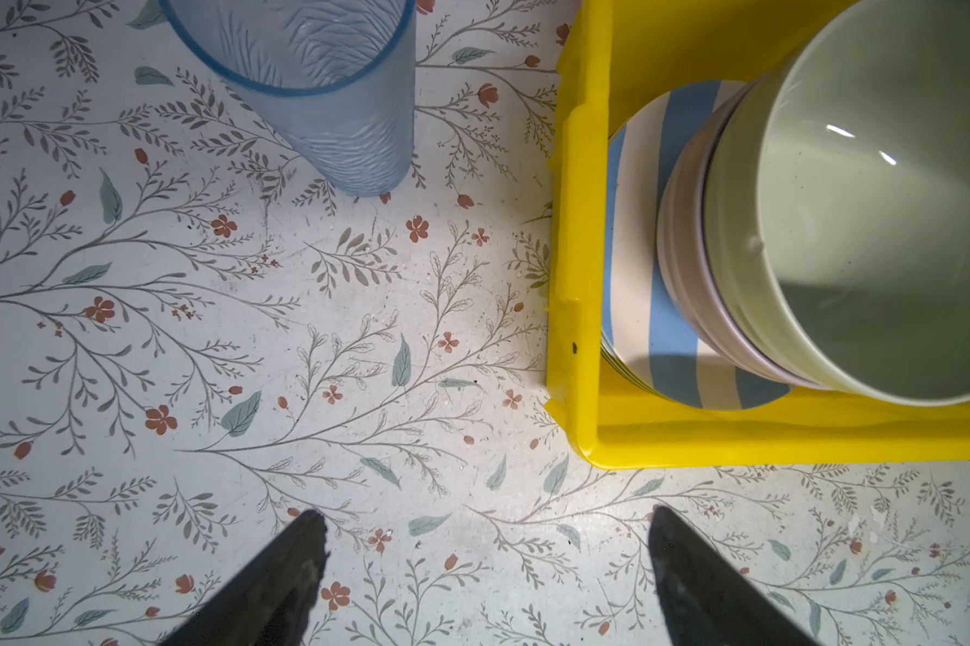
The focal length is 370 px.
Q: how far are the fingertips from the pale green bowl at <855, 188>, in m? ~0.265 m
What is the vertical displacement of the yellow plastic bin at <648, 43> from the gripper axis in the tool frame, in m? 0.130 m up
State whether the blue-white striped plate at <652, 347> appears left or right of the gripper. right
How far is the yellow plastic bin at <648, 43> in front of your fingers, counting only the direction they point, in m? ~0.218 m
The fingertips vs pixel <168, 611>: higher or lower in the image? higher
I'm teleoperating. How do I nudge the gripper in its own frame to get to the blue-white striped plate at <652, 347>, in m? 0.113 m right / 0.036 m down / 0.145 m forward
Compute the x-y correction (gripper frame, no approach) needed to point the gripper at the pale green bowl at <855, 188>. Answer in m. 0.211 m right / 0.057 m up
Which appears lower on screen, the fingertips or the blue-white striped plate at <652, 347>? the fingertips
